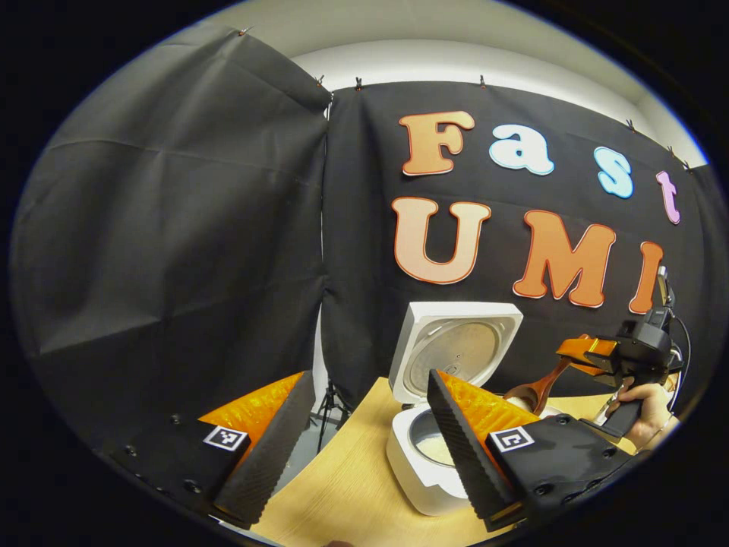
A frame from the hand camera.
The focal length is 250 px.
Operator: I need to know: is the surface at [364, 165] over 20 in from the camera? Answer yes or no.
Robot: Yes
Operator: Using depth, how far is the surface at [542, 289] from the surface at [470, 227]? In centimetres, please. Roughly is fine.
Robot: 34
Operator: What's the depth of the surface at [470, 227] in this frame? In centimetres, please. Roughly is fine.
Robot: 72
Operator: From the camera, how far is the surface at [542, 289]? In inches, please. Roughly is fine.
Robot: 25
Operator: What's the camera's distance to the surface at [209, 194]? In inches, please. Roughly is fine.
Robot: 19
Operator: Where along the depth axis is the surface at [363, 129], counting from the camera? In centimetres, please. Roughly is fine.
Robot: 84
